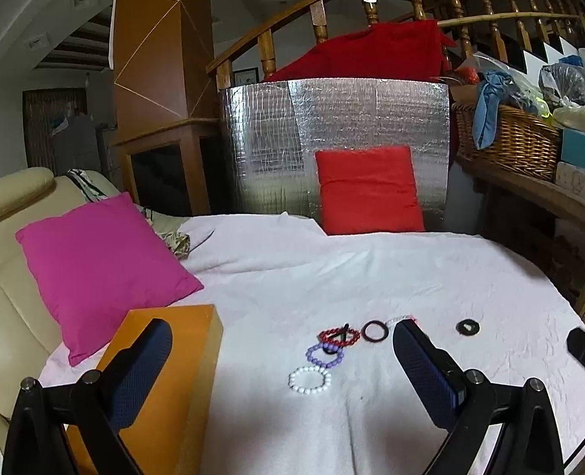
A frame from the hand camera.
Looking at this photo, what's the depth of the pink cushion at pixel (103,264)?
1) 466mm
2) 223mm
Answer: 1)
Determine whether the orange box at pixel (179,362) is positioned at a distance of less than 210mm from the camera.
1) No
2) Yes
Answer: 1)
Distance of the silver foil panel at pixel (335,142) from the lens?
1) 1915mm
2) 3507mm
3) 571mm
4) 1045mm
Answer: 4)
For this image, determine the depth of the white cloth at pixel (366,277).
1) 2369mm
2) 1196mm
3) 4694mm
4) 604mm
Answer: 4)
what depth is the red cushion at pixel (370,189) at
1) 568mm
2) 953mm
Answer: 2)
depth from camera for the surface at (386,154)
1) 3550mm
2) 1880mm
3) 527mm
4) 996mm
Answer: 4)
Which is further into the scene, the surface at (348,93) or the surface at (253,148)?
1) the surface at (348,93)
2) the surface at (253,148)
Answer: 2)
